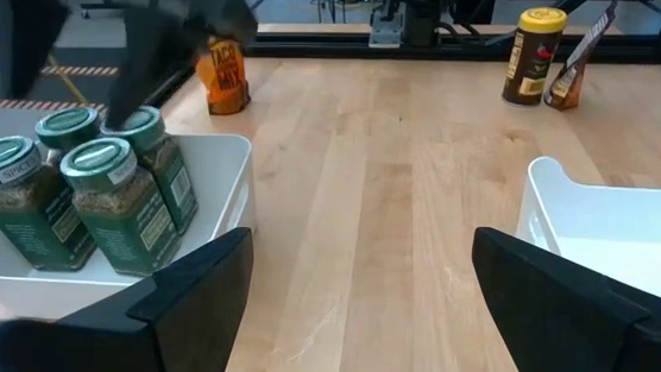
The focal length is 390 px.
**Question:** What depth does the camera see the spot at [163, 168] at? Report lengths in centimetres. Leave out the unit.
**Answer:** 29.9

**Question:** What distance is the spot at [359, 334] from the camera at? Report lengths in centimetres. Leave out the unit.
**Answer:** 26.8

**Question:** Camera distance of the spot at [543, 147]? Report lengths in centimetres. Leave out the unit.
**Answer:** 42.3

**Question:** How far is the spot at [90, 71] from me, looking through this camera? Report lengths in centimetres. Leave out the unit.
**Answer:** 294.2

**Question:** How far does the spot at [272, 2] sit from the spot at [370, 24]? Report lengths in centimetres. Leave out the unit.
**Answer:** 330.8

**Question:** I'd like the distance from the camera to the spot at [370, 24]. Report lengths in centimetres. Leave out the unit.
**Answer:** 73.1

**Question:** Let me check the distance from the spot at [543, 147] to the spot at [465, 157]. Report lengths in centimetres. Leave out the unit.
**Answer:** 9.0

